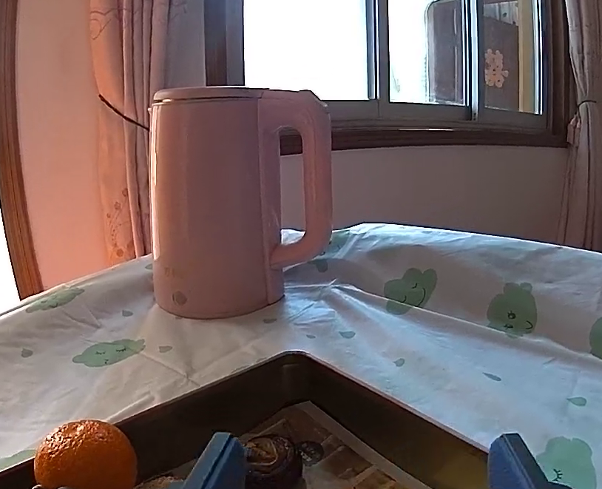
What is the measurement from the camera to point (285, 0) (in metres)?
1.256

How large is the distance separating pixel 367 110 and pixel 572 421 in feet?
4.380

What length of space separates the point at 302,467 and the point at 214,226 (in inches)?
9.68

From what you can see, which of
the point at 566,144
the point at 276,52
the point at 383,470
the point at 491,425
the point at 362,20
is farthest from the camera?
the point at 566,144

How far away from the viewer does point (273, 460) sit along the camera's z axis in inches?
7.93

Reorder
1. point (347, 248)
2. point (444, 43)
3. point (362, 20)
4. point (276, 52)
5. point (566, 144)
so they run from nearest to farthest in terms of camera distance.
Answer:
point (347, 248), point (276, 52), point (362, 20), point (444, 43), point (566, 144)

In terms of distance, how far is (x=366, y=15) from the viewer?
1409mm

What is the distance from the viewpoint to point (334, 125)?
135.6 centimetres

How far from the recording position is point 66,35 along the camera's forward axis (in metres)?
0.872

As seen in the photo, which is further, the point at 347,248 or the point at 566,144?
the point at 566,144

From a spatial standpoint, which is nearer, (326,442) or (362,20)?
(326,442)

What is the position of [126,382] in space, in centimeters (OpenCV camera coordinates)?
(-13.6, 9.9, 31.7)

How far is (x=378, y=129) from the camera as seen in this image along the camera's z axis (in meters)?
1.399

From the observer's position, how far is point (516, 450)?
0.277 feet

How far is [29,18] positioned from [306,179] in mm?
909

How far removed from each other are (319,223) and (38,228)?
33.29 inches

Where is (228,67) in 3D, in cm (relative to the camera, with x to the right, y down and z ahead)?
(-20.0, -46.8, 112.7)

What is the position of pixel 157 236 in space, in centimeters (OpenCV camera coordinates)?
(-14.3, -1.1, 43.6)

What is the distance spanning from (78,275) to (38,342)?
2.363 ft

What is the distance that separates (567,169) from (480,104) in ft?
2.325

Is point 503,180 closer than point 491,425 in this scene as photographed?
No

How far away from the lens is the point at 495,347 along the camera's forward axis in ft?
1.045

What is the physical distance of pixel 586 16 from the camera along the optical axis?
1692 mm
